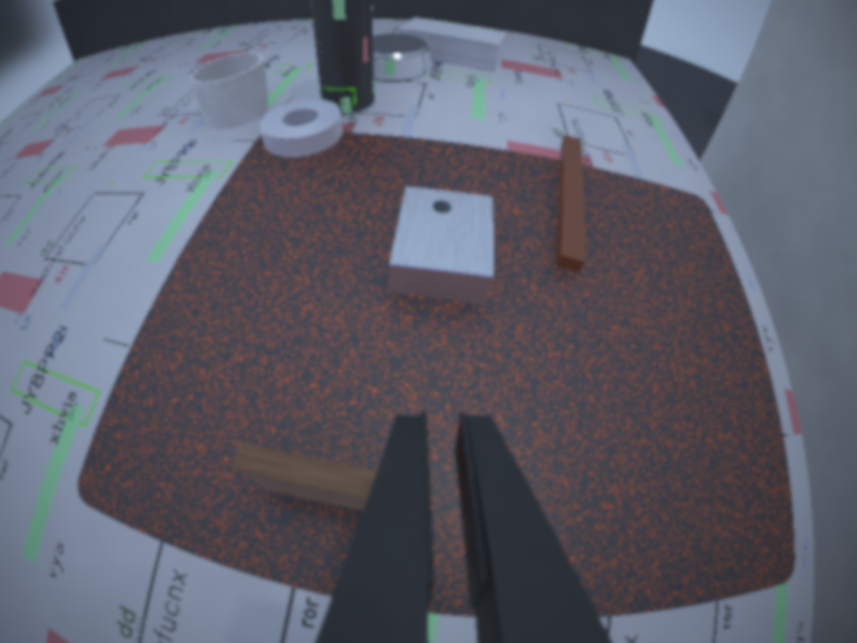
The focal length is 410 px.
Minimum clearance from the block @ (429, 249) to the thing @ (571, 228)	1.9 in
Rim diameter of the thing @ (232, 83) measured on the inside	2.7 in
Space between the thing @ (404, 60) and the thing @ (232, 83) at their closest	4.2 in
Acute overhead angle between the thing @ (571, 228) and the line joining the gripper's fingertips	74 degrees
